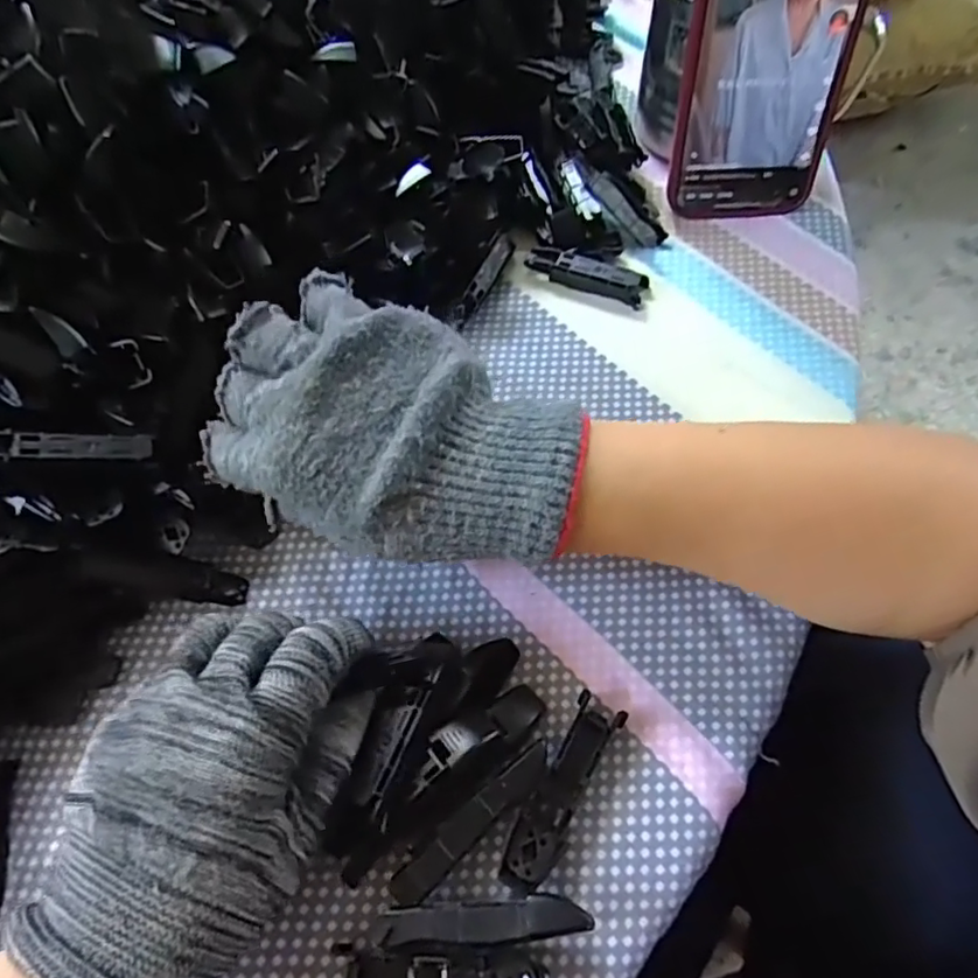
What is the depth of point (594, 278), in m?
0.354
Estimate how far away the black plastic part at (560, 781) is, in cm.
24.8
